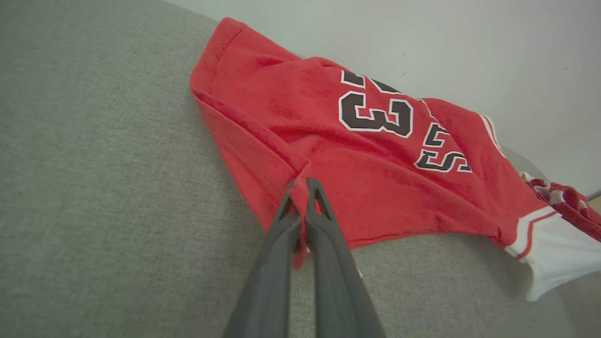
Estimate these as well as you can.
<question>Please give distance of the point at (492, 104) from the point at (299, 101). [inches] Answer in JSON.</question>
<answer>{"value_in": 27.1}</answer>
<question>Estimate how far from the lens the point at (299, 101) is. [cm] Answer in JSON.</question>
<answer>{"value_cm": 18.4}</answer>
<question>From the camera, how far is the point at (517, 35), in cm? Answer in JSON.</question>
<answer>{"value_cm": 46.8}</answer>
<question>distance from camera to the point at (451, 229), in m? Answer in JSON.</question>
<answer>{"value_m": 0.180}</answer>
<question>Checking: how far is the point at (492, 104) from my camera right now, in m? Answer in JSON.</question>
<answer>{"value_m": 0.604}</answer>
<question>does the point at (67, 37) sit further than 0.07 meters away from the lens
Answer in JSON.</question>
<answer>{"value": true}</answer>
